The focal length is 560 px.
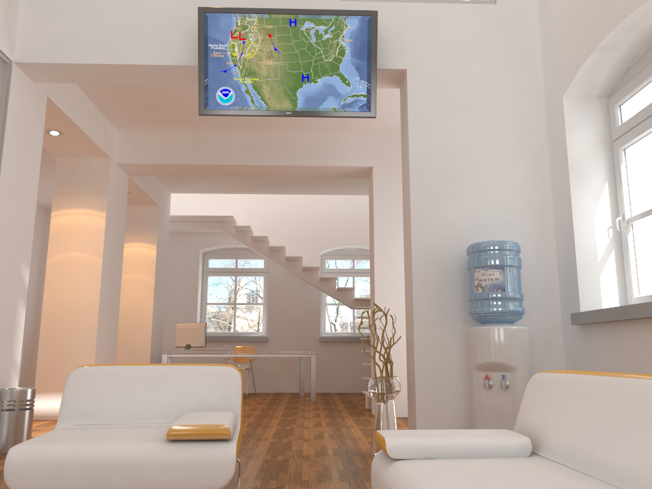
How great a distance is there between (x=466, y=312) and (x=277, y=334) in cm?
663

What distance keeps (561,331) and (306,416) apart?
3270 mm

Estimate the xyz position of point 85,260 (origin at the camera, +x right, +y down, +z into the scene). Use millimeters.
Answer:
(-2761, 186, 6468)

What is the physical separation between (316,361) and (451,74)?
6908mm

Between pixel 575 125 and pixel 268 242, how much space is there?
21.7 ft

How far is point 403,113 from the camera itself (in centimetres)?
471

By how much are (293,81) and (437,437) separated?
3149 mm

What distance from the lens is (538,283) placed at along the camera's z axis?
4.29 meters

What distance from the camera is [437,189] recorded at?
14.5ft

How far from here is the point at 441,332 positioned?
4204 mm

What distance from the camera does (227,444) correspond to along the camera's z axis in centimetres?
239

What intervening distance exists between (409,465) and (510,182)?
10.1ft

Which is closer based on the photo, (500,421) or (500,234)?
(500,421)

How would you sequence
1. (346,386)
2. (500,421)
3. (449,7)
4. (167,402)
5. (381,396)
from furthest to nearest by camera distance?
(346,386) → (449,7) → (381,396) → (500,421) → (167,402)

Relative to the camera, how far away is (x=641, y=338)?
3228 mm

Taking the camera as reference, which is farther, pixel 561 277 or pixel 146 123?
pixel 146 123

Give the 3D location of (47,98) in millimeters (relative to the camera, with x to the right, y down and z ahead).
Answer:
(-2534, -1329, 5136)

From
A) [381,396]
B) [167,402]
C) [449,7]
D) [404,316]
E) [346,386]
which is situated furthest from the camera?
[346,386]

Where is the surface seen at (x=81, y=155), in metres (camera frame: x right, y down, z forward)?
(-2.88, -1.04, 6.64)

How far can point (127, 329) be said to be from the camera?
8.52 metres

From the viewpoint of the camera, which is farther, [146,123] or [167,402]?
[146,123]

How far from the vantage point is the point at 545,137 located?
452cm

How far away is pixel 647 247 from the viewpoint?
13.3 feet
